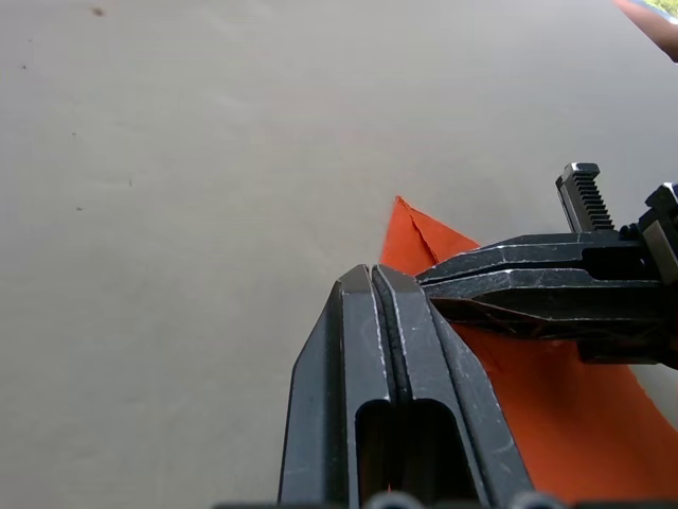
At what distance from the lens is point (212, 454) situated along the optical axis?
0.310 ft

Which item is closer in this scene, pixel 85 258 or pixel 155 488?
pixel 155 488

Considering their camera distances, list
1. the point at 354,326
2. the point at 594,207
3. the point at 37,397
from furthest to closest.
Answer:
the point at 594,207
the point at 37,397
the point at 354,326

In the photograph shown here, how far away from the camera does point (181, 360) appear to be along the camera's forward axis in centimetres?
10.2

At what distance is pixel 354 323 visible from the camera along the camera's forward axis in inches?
2.71

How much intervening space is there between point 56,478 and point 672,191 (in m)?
0.165

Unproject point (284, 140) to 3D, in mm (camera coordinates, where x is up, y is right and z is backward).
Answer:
(42, -20, -155)

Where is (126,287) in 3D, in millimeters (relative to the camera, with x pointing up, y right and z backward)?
(-9, -54, -106)

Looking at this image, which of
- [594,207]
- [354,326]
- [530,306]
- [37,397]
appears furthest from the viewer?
[594,207]

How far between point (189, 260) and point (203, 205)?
0.80 inches

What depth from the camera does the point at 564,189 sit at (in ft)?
0.544

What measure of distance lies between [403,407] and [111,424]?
0.224ft

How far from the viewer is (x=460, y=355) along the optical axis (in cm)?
6.8

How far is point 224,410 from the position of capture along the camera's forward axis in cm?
10.0

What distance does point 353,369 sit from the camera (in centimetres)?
6.2

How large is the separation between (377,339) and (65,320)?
0.077 meters

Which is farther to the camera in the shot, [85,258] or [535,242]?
[535,242]

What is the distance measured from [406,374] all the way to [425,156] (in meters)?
0.138

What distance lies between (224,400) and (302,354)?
0.137 ft

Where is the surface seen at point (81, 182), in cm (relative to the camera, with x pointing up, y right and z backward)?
(2.0, -7.3, -11.8)

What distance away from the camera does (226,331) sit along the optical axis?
0.109 meters

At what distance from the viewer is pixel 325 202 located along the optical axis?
147 mm

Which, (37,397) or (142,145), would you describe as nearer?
(37,397)
